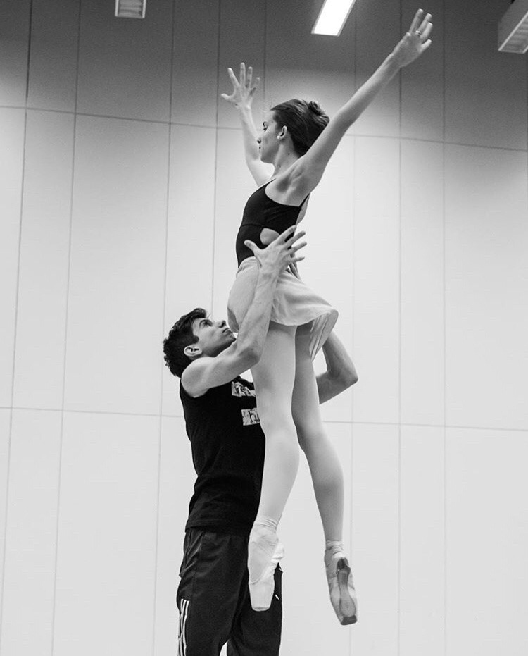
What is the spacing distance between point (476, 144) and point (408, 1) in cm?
111

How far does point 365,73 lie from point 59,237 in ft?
7.77

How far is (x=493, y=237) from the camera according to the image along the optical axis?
7.15m

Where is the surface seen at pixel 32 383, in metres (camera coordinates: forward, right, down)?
(6.41, -1.42, 0.34)

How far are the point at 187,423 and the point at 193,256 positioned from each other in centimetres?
237

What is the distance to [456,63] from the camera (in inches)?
288

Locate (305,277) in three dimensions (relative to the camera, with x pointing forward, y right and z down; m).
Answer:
(6.79, 0.27, -0.33)

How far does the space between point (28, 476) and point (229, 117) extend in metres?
2.66

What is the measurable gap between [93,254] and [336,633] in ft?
9.22

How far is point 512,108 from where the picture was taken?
7340 millimetres

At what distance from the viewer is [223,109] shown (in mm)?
6926

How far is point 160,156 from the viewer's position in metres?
6.80

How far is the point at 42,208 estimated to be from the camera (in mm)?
6609

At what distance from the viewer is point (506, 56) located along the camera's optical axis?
24.3 ft

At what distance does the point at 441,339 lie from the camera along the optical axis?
694 cm

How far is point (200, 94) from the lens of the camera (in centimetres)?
692

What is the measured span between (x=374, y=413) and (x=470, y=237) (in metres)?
1.41

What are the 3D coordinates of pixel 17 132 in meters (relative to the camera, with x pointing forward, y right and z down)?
(6.66, -1.58, -1.25)
